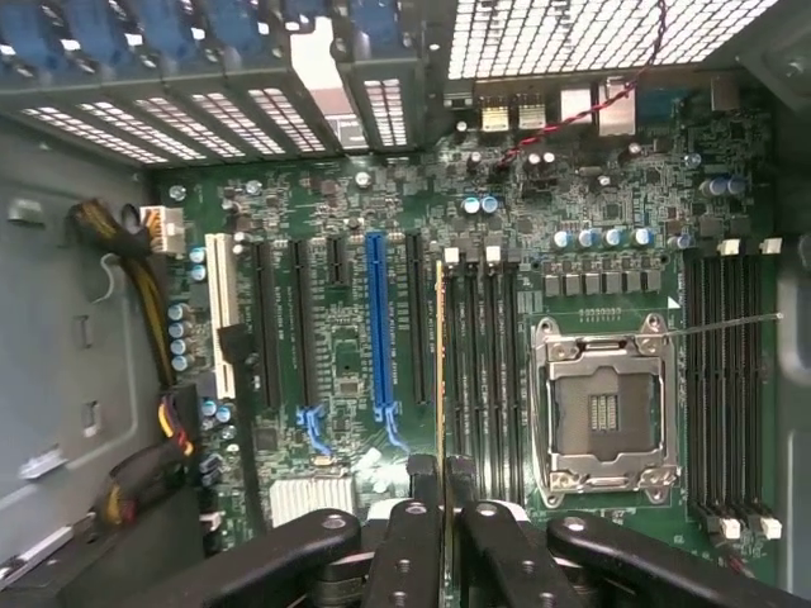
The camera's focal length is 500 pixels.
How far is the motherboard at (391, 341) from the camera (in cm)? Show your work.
True size: about 31.7 cm
Endpoints: (172, 346), (773, 335)
Size in the image = sqrt((773 - 172)^2 + (346 - 335)^2) = 601 px
Distance from the camera = focal length * true size / size in the image = 500 * 31.7 / 601 = 26.4 cm
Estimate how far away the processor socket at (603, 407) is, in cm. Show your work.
True size: about 8.2 cm
Endpoints: (601, 336), (606, 491)
Size in the image = sqrt((606 - 601)^2 + (491 - 336)^2) = 155 px
Distance from the camera = focal length * true size / size in the image = 500 * 8.2 / 155 = 26.5 cm
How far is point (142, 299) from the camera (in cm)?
25.4
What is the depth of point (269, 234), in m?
0.267
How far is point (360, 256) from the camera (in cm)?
26.5
